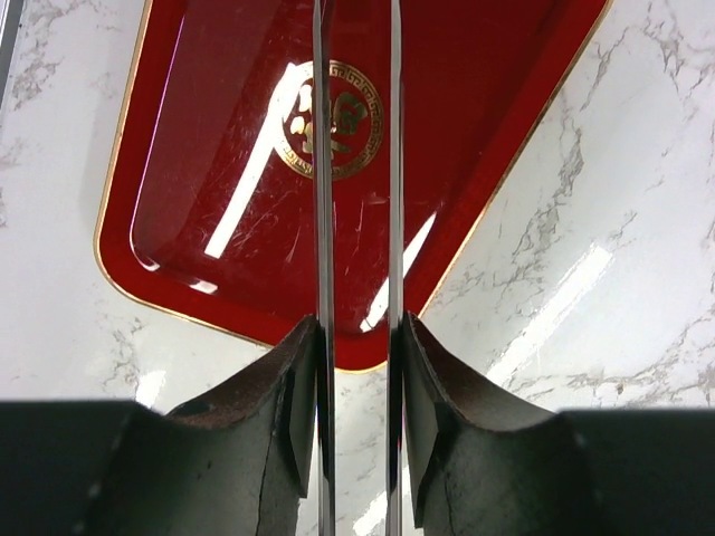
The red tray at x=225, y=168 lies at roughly 21.6 cm from the camera.
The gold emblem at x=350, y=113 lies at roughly 20.7 cm from the camera.
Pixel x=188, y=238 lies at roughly 23.1 cm from the camera.
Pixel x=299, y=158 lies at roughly 21.5 cm from the camera.
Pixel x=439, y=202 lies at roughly 22.8 cm from the camera.
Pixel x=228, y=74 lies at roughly 19.7 cm from the camera.
